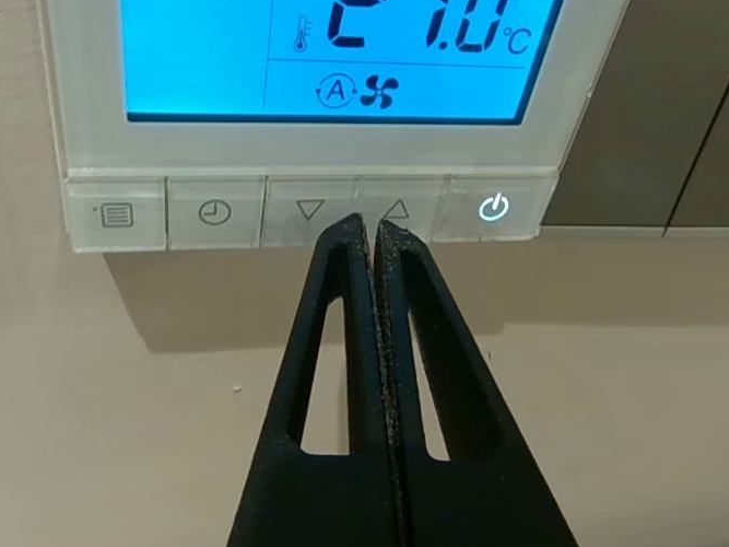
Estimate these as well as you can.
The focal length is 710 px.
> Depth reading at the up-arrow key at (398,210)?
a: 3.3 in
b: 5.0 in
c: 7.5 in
b
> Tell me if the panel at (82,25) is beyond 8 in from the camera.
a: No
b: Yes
a
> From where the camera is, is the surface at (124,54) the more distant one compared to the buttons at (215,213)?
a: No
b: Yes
a
